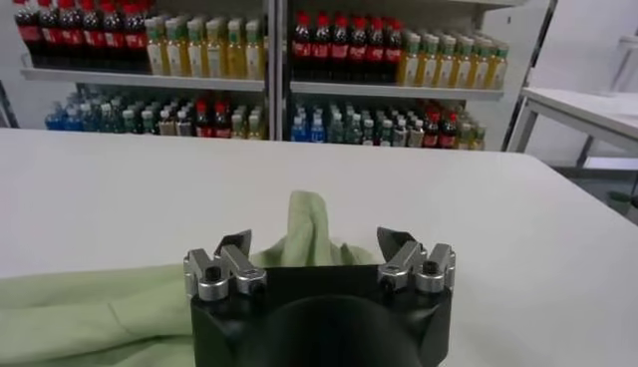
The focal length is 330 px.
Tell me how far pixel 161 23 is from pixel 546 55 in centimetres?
202.8

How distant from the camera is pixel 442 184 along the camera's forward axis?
16.94 inches

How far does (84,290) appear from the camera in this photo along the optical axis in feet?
0.772

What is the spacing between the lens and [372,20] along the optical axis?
128.6cm

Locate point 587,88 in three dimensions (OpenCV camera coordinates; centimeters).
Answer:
(162.9, -59.3, 198.7)

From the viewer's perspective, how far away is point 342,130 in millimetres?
1378

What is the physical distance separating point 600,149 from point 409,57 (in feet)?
5.919

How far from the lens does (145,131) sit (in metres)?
1.344

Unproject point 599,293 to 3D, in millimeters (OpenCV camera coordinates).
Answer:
(232, 91, 271)

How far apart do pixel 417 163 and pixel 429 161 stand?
0.025 meters

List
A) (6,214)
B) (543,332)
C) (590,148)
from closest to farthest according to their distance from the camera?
(543,332) → (6,214) → (590,148)

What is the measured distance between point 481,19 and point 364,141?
2.731ft

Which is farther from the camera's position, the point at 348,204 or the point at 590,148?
the point at 590,148

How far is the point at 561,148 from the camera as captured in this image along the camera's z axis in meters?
2.202

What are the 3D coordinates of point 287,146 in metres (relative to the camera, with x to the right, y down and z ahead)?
(-0.055, -0.062, 0.521)

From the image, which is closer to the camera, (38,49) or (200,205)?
(200,205)

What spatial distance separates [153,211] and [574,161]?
2.733 m

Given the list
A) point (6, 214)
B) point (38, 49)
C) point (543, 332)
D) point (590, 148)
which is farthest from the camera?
point (590, 148)

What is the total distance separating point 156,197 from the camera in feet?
1.169

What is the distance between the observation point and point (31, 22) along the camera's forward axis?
3.763 ft

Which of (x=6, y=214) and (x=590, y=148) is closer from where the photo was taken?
(x=6, y=214)

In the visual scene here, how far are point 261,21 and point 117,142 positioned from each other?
3.137 feet

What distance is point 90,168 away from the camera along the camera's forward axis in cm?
40.9
